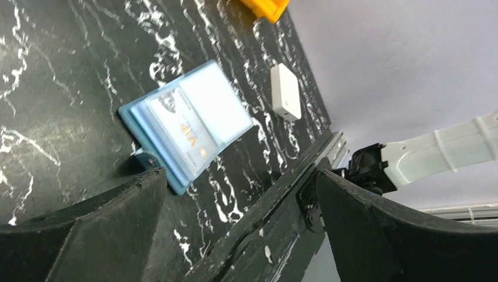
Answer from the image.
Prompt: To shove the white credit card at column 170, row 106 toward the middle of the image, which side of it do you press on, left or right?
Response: Left.

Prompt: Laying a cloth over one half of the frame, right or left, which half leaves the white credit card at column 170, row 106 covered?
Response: Left.

